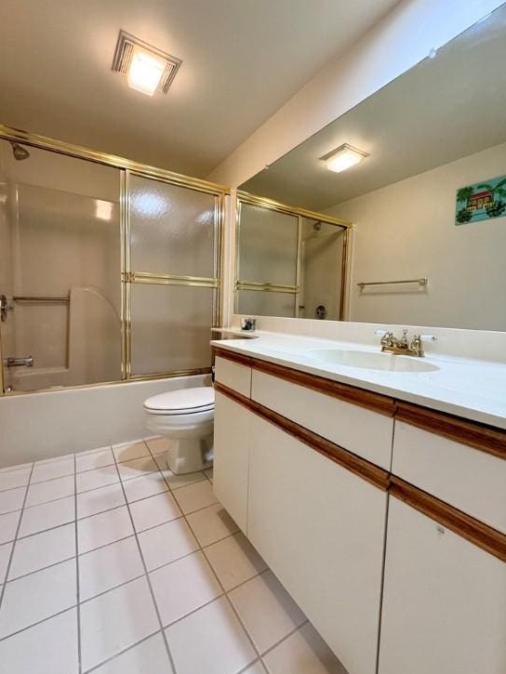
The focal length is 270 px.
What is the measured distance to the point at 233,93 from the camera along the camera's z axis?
1.57m

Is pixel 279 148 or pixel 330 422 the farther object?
pixel 279 148

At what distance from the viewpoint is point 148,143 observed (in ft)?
6.76

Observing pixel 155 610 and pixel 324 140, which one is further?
pixel 324 140

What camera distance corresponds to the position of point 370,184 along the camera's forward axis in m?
1.28

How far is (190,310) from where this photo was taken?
7.77ft

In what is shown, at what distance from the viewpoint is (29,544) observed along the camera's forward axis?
114 centimetres

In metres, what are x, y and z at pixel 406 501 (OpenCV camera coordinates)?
(0.29, 0.31, 0.53)

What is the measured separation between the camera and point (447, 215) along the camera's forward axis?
1007 mm

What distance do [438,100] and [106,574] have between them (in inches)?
84.3

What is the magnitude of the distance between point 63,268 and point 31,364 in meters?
0.83

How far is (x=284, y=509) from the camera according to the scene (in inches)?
33.5

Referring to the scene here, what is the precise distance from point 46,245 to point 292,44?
2.24 metres

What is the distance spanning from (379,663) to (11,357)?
7.76ft

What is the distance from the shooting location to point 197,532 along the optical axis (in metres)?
1.22

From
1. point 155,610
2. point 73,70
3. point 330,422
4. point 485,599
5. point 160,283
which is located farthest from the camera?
point 160,283

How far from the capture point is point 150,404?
1.53 metres

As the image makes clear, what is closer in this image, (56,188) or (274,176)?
(274,176)

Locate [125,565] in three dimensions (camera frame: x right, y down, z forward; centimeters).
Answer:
(-48, 85, 105)

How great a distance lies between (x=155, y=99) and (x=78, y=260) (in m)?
1.43

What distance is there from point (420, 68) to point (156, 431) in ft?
6.62

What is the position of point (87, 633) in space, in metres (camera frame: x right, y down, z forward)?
(-0.49, 0.88, 0.84)

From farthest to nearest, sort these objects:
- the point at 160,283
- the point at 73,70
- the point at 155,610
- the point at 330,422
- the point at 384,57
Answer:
1. the point at 160,283
2. the point at 73,70
3. the point at 384,57
4. the point at 155,610
5. the point at 330,422
